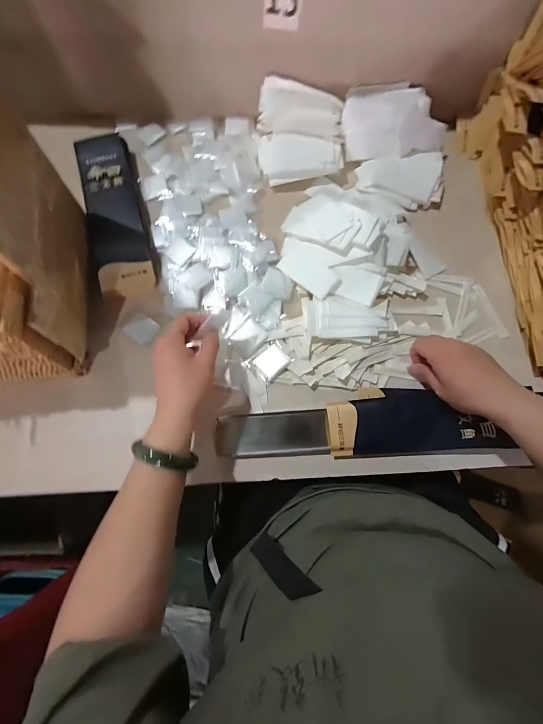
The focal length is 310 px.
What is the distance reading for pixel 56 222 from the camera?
37.7 cm

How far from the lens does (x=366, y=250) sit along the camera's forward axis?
428 mm

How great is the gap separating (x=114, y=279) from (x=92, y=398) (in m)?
0.168

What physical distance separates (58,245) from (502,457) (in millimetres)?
634

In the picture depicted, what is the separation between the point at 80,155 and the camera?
49.7 cm

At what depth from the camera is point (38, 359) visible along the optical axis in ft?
1.142

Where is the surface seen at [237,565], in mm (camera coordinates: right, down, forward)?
(-43, 260, 395)

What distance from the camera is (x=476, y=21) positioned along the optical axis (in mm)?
450

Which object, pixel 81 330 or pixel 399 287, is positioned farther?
pixel 399 287

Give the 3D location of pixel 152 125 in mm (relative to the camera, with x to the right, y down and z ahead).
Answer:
(-211, -420, 548)

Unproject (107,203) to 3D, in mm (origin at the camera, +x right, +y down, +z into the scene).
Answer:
(-252, -243, 475)

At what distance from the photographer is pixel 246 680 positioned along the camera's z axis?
0.667 feet

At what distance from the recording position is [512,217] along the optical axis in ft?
1.541

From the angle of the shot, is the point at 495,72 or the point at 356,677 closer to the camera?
the point at 356,677

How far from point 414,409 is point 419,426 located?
2.4 cm

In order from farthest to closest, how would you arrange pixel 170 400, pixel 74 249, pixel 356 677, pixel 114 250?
pixel 114 250 → pixel 74 249 → pixel 170 400 → pixel 356 677

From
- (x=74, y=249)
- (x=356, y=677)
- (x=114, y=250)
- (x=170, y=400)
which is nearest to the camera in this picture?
(x=356, y=677)

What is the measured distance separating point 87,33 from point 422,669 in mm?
806

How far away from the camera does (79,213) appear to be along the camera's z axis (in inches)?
17.20

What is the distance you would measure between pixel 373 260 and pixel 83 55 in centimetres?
53.8

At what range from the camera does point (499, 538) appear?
1.412 feet

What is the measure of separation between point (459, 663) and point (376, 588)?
0.071 meters

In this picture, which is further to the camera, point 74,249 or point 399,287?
point 399,287
